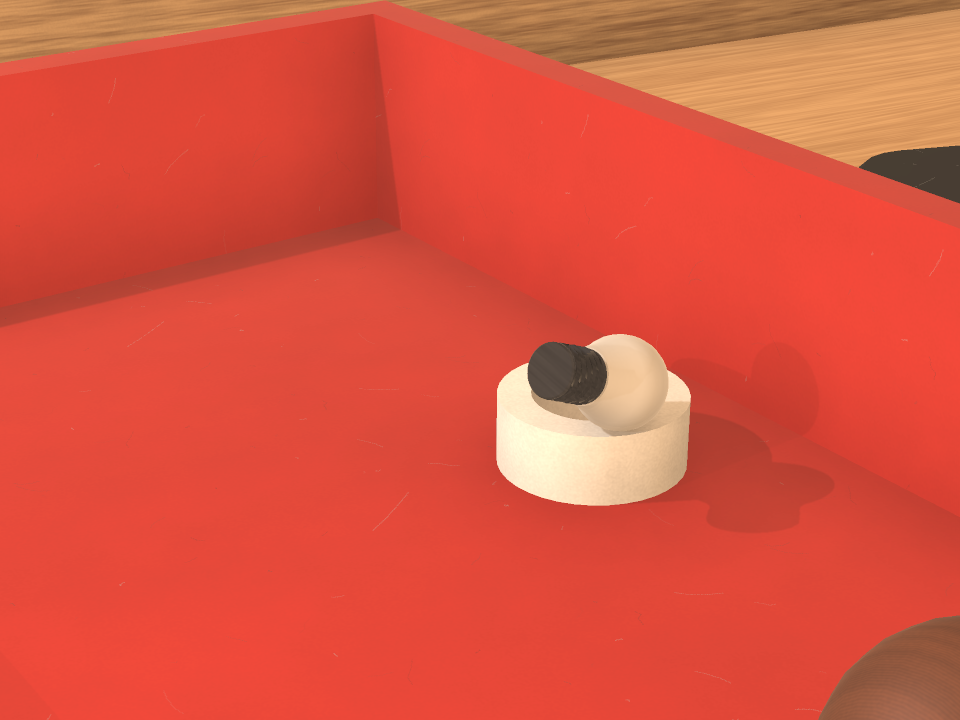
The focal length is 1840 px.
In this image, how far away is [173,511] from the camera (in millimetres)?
452

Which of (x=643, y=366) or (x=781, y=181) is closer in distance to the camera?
(x=643, y=366)

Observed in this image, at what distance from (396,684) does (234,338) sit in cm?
18.7

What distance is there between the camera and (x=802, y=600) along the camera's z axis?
1.366 ft

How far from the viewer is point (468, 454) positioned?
1.577 feet

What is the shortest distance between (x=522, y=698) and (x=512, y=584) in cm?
4.5

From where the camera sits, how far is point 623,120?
520 millimetres

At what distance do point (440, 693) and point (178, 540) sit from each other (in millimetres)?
89

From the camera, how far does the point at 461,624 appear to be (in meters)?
0.407

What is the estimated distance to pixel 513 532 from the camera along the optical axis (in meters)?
0.444

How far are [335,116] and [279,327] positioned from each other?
0.315ft

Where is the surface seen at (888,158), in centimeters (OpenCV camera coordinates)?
(15.1, -7.5, 68.3)

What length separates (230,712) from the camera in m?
0.376

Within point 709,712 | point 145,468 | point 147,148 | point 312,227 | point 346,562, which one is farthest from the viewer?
point 312,227

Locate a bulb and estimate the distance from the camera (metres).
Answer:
(603, 379), 0.431 metres

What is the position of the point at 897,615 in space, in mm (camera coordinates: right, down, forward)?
(93, 57, 411)

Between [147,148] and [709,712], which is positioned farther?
[147,148]

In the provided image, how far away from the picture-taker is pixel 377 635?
402 mm
